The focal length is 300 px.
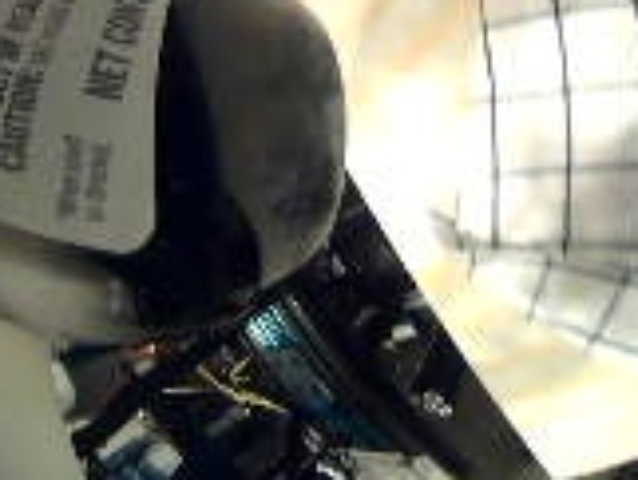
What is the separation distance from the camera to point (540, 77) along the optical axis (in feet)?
0.491

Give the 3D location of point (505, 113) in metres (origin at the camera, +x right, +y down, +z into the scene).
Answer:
(0.137, -0.084, 0.178)

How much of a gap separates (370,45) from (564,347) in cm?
36.5

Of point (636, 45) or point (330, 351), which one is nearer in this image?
point (636, 45)

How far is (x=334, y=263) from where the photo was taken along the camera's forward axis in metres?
0.356

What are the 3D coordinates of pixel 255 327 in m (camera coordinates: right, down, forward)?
(-0.086, 0.121, 0.425)

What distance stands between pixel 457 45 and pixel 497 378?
0.358m

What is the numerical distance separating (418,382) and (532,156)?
332 millimetres

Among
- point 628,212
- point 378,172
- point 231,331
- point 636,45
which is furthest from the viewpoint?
point 231,331

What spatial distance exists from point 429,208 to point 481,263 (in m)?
0.075

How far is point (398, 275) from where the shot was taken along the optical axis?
71.0cm

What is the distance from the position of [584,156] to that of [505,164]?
5.9 centimetres

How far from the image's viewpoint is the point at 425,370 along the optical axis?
1.317 feet

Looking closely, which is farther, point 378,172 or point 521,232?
point 378,172

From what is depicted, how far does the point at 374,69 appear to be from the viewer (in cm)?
24.5

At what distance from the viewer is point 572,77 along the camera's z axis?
0.444 ft

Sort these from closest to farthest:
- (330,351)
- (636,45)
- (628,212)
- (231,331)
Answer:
(636,45)
(628,212)
(330,351)
(231,331)

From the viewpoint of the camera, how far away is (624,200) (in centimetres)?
14.2

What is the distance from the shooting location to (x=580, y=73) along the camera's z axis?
0.130 m

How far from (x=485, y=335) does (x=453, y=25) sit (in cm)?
30.8

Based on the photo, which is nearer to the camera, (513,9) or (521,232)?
(513,9)

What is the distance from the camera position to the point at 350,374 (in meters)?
0.356

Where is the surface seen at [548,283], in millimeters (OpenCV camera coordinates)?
(167, 47, 195)
